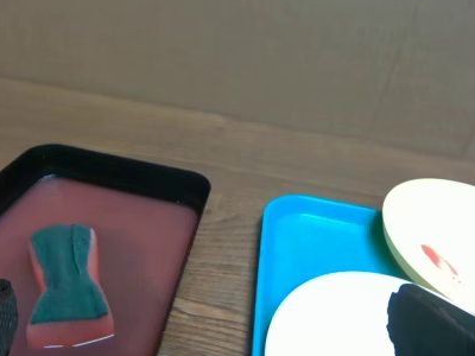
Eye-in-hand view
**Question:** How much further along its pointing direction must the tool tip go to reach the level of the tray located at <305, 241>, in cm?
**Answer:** 23.1

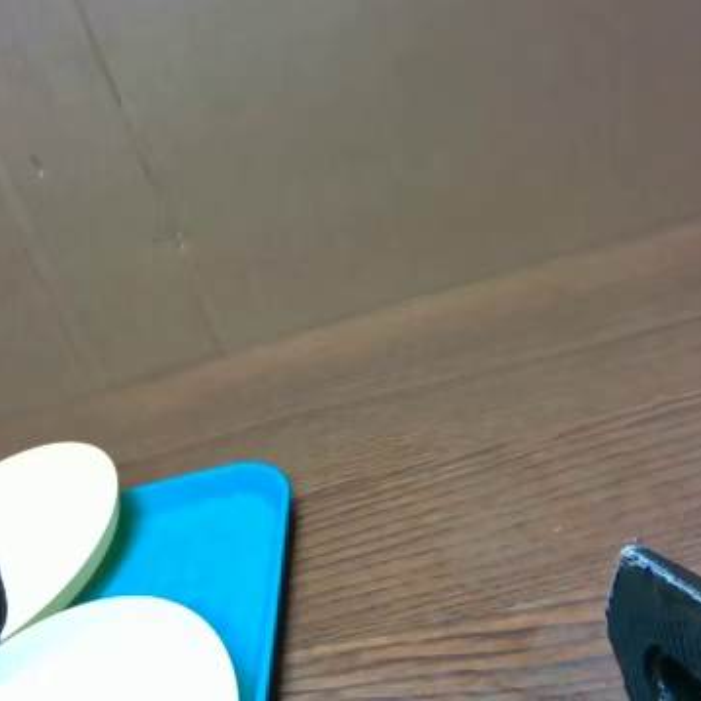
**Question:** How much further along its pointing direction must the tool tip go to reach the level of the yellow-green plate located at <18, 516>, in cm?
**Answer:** 30.4

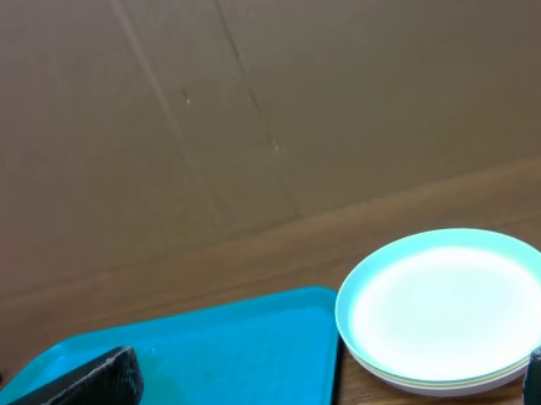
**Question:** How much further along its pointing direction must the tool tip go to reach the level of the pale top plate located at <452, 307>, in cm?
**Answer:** 21.2

